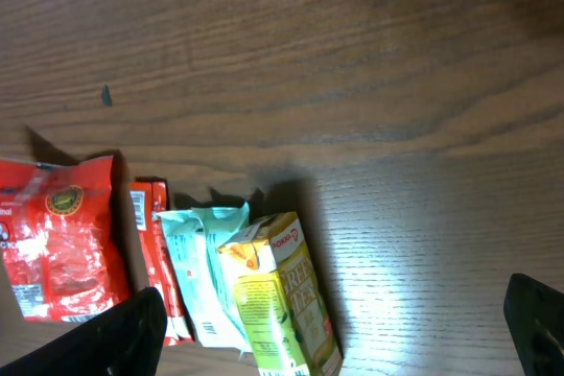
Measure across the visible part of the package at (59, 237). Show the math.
Physical size ≈ 13.7 cm
Opposite edges: (50, 165), (70, 321)
Size in the image = √((70 − 50)² + (321 − 165)²) = 157 px
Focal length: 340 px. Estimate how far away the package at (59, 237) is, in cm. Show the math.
Depth = focal length × physical size / size in the image = 340 × 13.7 / 157 = 29.7 cm
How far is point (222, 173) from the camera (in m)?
0.264
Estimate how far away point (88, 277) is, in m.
0.286
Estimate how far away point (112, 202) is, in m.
0.299
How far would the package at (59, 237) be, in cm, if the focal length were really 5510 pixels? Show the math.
Depth = focal length × physical size / size in the image = 5510 × 13.7 / 157 = 480.8 cm
